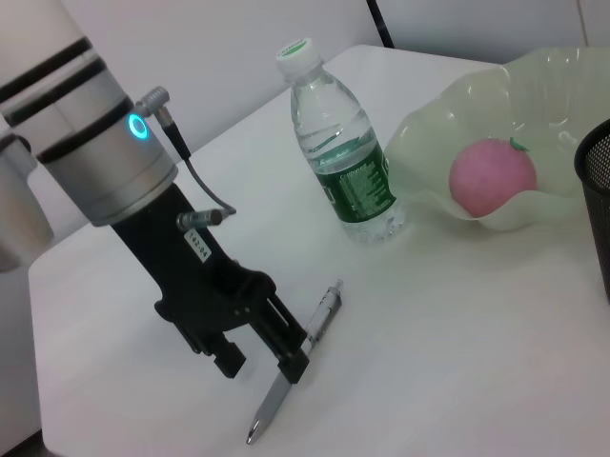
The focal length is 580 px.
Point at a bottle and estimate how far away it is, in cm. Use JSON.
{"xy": [334, 129], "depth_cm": 44.5}
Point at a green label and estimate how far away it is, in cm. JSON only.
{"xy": [358, 194], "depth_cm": 46.8}
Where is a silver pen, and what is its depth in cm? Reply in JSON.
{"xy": [318, 324], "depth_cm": 44.6}
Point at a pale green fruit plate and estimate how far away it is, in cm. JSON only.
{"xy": [547, 97], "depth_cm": 51.0}
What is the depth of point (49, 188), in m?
0.805
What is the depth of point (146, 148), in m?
0.323
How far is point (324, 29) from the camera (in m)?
0.883
